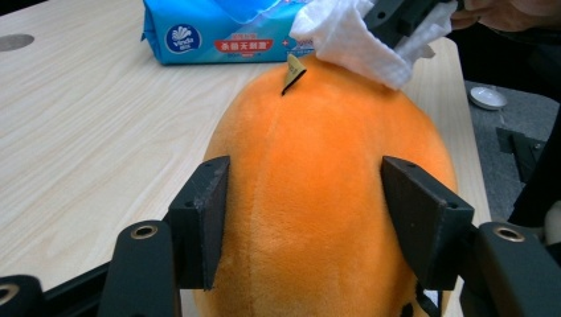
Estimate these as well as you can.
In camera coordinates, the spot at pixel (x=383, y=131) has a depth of 3.9 in.
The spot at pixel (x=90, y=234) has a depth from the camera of 6.8 in.
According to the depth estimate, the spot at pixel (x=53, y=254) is 6.5 in from the camera.
